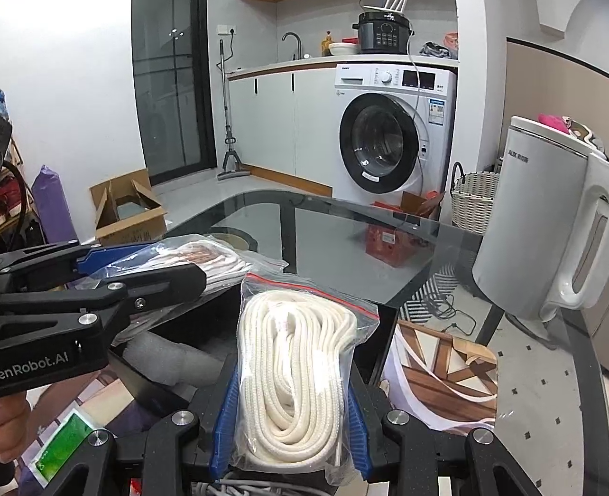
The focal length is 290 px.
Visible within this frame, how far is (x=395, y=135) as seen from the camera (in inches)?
51.33

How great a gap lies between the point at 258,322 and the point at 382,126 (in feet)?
4.689

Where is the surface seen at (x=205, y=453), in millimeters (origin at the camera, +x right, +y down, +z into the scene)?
(-26, 52, 58)

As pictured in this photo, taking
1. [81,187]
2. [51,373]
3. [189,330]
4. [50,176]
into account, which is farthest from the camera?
[81,187]

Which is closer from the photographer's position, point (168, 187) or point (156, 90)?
point (156, 90)

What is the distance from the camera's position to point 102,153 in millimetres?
1154

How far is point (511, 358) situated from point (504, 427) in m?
0.267

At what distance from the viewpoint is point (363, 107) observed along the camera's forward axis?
1231 millimetres

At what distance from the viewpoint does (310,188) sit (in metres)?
1.899

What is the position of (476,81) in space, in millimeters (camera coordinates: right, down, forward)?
(691, -700, 882)

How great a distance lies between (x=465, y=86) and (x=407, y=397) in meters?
1.223

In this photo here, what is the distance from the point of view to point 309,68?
149.3cm

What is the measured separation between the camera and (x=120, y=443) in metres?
0.057

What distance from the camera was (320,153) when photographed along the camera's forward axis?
1713mm

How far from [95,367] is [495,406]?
27.4cm

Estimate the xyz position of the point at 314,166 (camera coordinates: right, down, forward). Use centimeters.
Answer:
(6.7, -51.7, 179.7)

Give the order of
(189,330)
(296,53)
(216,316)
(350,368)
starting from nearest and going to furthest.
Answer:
(350,368)
(189,330)
(216,316)
(296,53)

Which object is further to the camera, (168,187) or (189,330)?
(168,187)

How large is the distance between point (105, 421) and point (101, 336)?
168 millimetres

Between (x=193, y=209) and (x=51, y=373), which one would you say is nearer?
(x=51, y=373)

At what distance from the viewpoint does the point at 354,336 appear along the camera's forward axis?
12.0 centimetres

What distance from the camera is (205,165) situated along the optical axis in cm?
229.0

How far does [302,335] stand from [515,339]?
1035 mm
